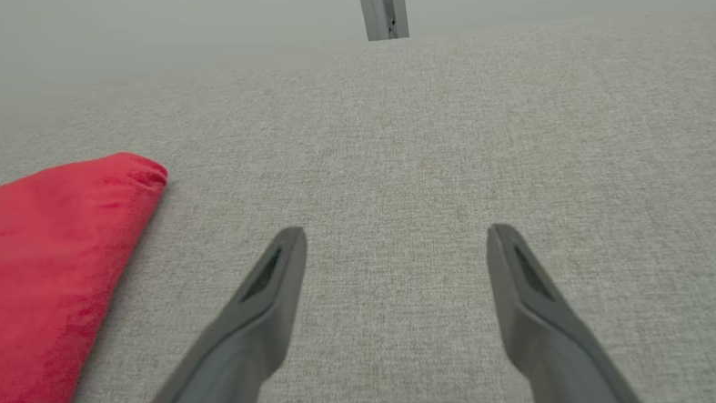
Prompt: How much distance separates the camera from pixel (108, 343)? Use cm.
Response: 19.5 cm or so.

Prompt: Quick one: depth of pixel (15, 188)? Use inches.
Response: Pixel (15, 188) sits about 9.8 in away.

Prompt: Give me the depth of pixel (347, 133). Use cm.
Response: Looks like 27.0 cm.

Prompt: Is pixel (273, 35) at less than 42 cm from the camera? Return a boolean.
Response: false

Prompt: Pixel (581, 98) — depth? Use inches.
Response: That's 10.1 in.

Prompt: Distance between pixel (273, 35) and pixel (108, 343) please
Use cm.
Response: The distance is about 57.1 cm.

